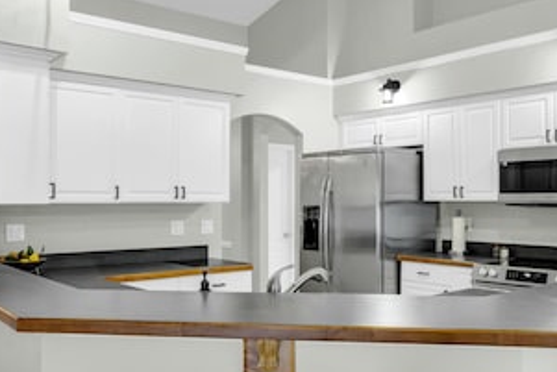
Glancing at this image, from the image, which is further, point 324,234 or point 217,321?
point 324,234

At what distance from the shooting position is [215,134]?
4688 millimetres

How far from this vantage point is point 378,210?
16.2 feet

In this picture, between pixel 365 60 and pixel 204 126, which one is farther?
pixel 365 60

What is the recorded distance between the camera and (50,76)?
3.80 m

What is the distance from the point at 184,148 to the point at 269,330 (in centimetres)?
306

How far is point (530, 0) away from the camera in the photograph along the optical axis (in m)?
4.67

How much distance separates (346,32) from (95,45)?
2.75 meters

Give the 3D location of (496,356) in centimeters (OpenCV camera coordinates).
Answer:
(62, 49, 172)

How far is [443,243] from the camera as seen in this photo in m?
5.27

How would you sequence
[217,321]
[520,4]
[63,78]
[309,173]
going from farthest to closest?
1. [309,173]
2. [520,4]
3. [63,78]
4. [217,321]

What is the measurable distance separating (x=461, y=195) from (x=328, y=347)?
3384 millimetres

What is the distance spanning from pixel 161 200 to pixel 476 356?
3019 mm

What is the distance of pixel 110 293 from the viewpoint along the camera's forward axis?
6.60 feet

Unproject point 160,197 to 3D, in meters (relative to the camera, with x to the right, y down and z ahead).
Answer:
(-0.88, 0.08, 4.35)

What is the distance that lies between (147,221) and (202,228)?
0.51 m

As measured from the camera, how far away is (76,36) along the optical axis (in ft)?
12.8

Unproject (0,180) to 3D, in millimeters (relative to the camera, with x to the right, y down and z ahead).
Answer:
(-1586, -31, 3335)

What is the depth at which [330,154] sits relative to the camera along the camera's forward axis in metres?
5.31

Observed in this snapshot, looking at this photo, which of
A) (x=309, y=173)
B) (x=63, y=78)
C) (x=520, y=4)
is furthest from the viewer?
(x=309, y=173)

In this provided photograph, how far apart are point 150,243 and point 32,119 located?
151cm

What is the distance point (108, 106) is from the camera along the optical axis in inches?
161

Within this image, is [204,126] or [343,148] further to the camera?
[343,148]
